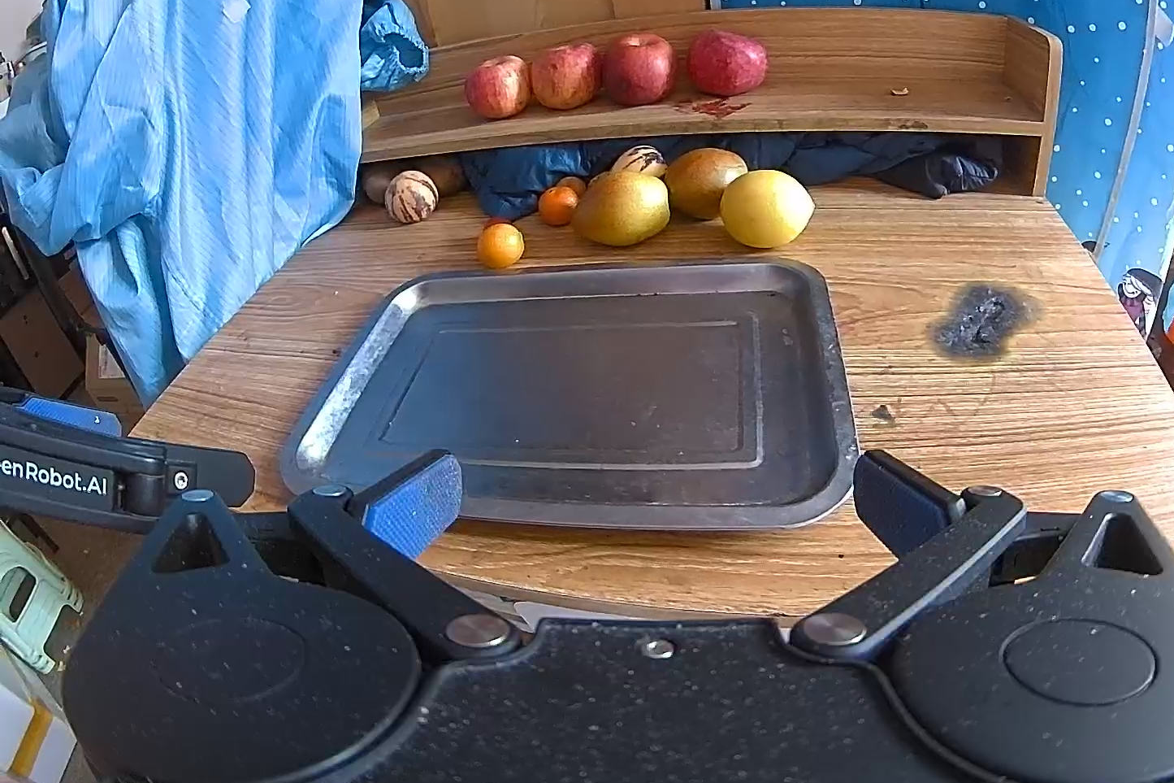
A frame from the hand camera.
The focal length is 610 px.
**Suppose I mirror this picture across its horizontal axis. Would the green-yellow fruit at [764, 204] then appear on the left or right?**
Right

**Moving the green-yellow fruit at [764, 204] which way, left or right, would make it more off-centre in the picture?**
Right

